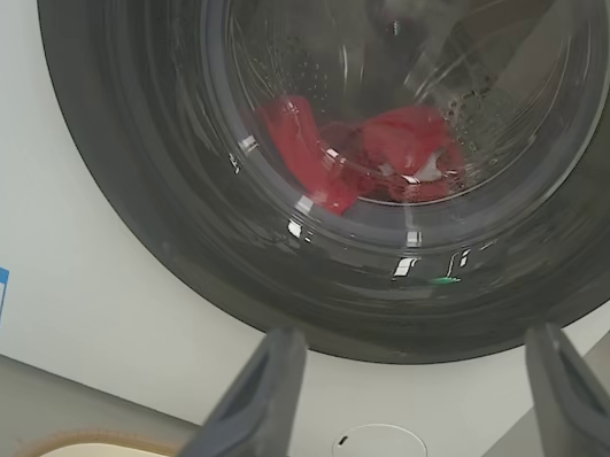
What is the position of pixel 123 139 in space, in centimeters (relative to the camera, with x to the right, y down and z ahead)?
(-12.9, -6.4, 44.4)

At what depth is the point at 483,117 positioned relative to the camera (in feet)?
1.563

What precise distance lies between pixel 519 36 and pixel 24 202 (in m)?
0.422

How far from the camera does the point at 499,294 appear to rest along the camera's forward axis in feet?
1.423

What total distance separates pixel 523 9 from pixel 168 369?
1.497 feet

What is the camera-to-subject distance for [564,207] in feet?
1.325

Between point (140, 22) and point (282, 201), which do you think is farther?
point (282, 201)

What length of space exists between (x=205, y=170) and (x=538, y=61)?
27.2 cm

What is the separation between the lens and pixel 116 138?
1.456ft

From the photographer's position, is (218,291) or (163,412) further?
(163,412)

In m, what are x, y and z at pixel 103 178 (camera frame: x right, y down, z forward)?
(-0.148, -0.037, 0.460)

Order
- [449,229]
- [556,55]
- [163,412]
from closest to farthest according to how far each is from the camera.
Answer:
[556,55], [449,229], [163,412]

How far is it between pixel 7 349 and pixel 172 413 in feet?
0.552

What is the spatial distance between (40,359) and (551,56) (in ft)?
1.792

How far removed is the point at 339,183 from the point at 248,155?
0.085 meters

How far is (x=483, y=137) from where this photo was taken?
48.3 cm

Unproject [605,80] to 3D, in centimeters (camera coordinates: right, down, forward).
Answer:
(20.9, -10.5, 36.8)

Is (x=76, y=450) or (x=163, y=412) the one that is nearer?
(x=76, y=450)

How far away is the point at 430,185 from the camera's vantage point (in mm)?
527

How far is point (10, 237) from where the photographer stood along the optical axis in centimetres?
53.3

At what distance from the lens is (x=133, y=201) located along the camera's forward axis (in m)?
0.465

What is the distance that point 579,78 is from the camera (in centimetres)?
39.3

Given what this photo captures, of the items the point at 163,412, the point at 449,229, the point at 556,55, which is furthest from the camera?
the point at 163,412
